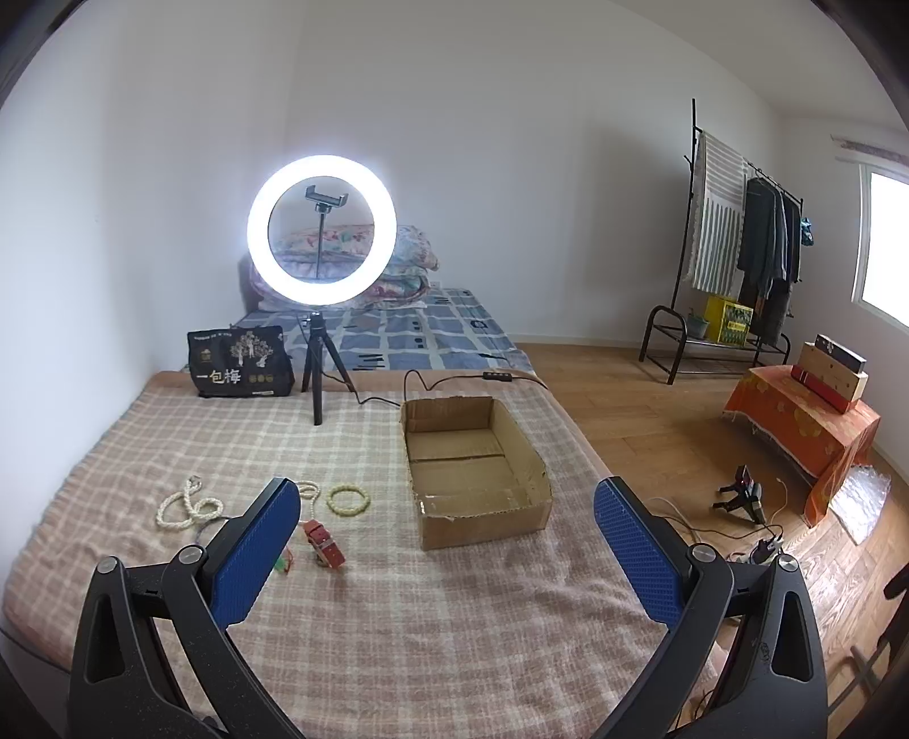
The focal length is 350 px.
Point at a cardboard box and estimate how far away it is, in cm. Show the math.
Location: (478, 476)
Edge pixels: (411, 476), (539, 456)
Span in the image = √((539 − 411)² + (476 − 456)²) = 130 px
Physical span ≈ 18.6 cm
Depth = focal length × physical span / span in the image = 350 × 18.6 / 130 = 50.1 cm
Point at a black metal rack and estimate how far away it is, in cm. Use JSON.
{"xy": [680, 340], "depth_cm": 157.1}
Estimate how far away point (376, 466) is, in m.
0.51
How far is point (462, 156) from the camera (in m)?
1.52
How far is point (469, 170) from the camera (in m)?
1.56
